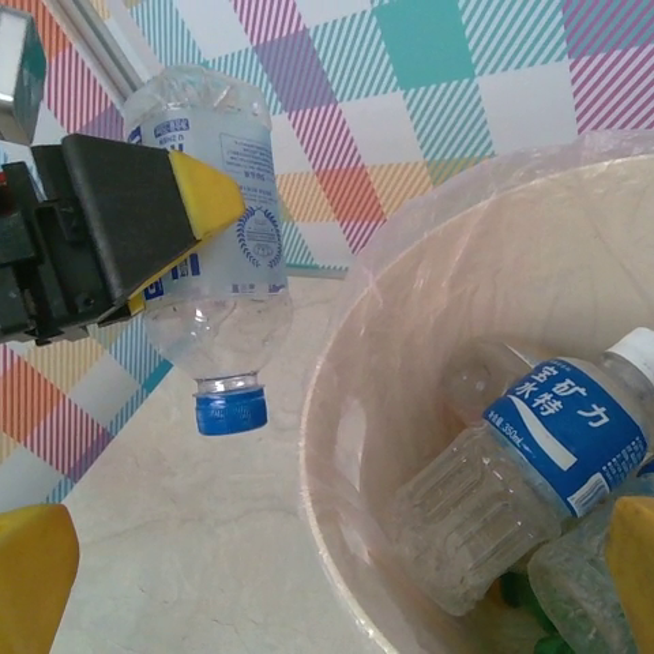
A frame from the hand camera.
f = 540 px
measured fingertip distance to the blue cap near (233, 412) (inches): 6.0
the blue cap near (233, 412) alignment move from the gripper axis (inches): left 1.8, down 2.6
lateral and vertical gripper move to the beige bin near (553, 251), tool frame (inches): right 5.0, down 1.0
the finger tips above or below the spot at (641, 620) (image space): above
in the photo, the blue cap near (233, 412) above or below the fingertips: above
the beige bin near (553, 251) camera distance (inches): 12.3
